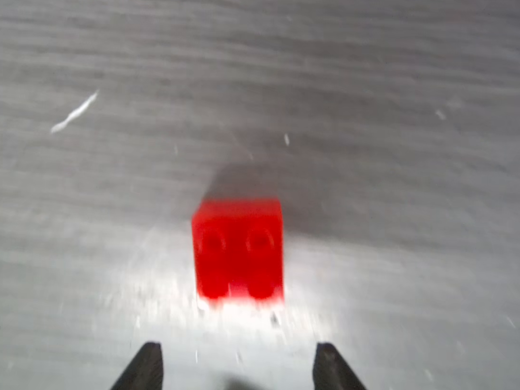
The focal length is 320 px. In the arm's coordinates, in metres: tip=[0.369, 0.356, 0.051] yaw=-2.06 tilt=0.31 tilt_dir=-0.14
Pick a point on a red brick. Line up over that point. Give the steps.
Red brick: pixel (237, 250)
Where the gripper would land: (259, 285)
Error right in the image ≈ -0.006 m
Error up in the image ≈ 0.023 m
Image right, in the arm's axes = (cos(yaw), sin(yaw)) = (cos(-2.06), sin(-2.06)) = (-0.470, -0.883)
Image up, in the arm's axes = (-sin(yaw), cos(yaw)) = (0.883, -0.470)
Move = error right × image right + error up × image up = -0.006 × (-0.470, -0.883) + 0.023 × (0.883, -0.470) = (0.023, -0.006) m
New position = tip + move = (0.369, 0.356) + (0.023, -0.006) = (0.392, 0.350) m
Distance to move = √(0.023² + (-0.006)²) = 0.024 m
Already lined up (within 0.02 m)? 0.024 ≥ 0.02, so no
